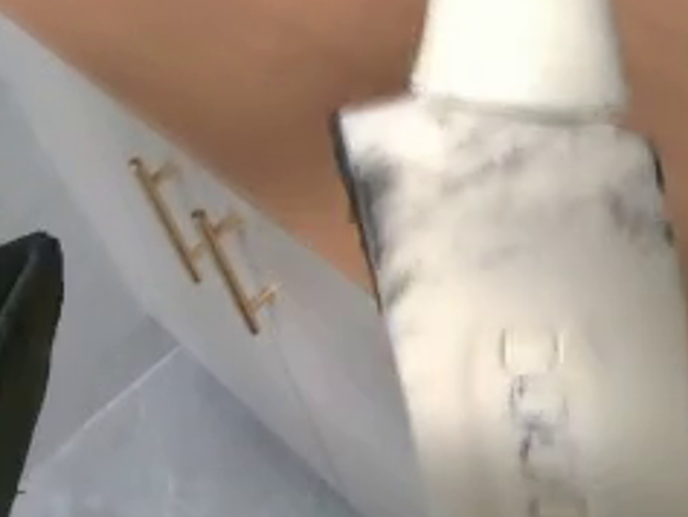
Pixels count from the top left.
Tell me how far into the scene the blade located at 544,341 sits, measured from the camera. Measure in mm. About 176 mm
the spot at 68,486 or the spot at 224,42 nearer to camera The spot at 224,42
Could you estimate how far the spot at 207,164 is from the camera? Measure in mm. About 607 mm
